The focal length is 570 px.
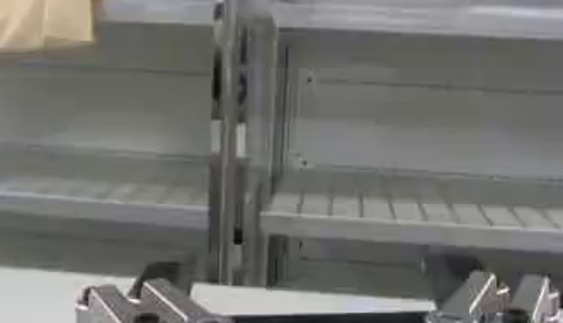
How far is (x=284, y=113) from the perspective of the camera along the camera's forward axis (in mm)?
1329

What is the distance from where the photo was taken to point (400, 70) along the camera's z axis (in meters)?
1.291

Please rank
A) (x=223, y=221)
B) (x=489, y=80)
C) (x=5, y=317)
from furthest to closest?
(x=489, y=80)
(x=223, y=221)
(x=5, y=317)

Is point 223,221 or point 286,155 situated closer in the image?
point 223,221

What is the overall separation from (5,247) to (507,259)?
123.7 centimetres

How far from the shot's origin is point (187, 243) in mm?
1388

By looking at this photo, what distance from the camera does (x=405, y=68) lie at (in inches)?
50.75

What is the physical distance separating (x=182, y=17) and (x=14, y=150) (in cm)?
69.9

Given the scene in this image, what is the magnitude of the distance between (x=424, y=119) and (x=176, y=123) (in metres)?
0.596

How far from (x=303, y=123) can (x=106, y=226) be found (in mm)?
551

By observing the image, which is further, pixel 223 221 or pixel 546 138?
pixel 546 138

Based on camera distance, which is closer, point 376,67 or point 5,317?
point 5,317

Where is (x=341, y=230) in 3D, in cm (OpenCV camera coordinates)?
(10.4, 11.9, 98.4)

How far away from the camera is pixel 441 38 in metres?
1.268

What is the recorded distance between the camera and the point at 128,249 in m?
1.414

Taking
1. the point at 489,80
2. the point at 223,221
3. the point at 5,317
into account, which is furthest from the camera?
the point at 489,80

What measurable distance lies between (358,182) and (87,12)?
2.133 ft

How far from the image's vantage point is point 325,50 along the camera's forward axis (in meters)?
1.303

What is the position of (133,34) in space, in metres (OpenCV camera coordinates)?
(-0.354, -0.304, 1.355)

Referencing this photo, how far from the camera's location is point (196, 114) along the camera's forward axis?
1.373 m

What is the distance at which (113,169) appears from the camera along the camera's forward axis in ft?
4.183

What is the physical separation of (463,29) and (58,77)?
0.975 metres

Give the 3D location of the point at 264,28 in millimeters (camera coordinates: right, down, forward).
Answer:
(-28, -223, 937)
